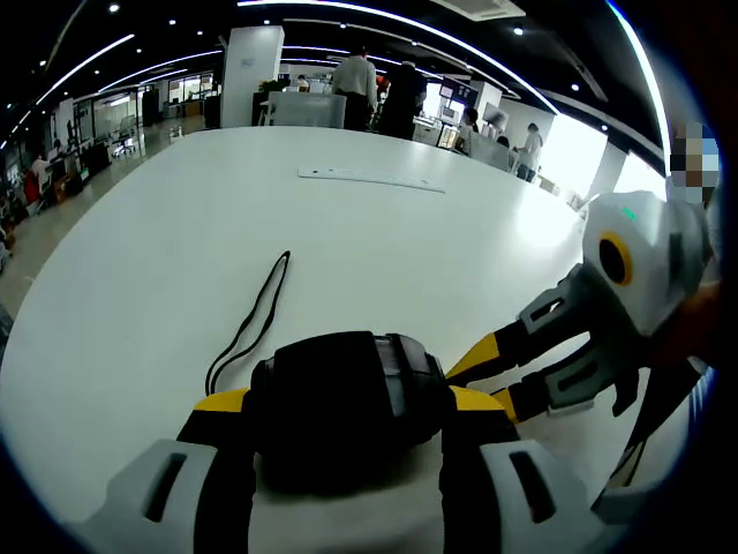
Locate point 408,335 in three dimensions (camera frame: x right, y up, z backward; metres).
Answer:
(0.040, -0.043, -0.187)

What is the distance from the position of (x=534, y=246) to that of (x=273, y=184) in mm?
496

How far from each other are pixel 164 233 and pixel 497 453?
1.116ft

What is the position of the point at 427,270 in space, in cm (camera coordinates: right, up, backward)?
(7.4, 1.2, -25.2)

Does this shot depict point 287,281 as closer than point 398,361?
No

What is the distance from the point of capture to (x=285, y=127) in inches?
29.99

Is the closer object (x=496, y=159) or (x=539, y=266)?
(x=539, y=266)

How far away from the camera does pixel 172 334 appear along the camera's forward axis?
0.14 meters

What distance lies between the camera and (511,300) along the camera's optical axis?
24.6 cm

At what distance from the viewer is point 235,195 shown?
0.995ft

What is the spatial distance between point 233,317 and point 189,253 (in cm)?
10.4

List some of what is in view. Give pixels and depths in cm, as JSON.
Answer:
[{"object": "black tape measure", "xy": [336, 376], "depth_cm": 7.3}]

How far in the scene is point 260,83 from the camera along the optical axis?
3.38 m

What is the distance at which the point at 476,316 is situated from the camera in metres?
0.22

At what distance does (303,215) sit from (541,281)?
1.180 feet

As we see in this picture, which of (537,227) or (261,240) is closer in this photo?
(261,240)

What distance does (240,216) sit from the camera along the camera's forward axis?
10.43 inches

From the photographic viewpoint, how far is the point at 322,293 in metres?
0.20
